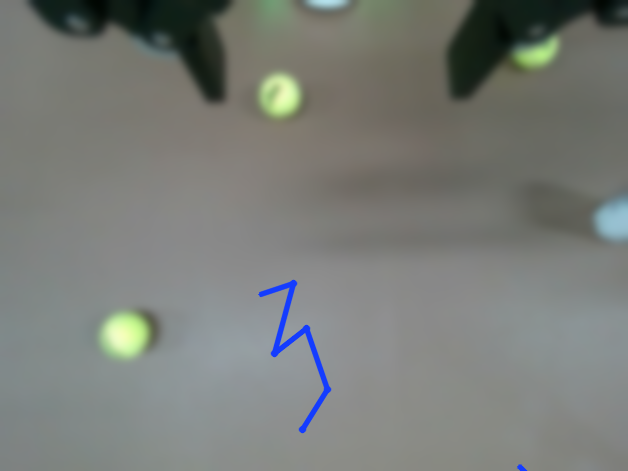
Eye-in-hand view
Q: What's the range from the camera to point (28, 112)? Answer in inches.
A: 26.2
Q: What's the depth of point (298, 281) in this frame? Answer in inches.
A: 24.4
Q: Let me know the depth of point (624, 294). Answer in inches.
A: 24.6
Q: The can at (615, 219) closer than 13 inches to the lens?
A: No.
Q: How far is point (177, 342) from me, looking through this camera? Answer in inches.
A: 23.5
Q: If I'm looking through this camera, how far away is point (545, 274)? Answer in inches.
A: 24.8
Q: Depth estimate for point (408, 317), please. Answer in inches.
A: 24.1
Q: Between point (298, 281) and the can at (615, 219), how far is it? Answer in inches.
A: 19.9
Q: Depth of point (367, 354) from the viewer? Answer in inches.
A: 23.6
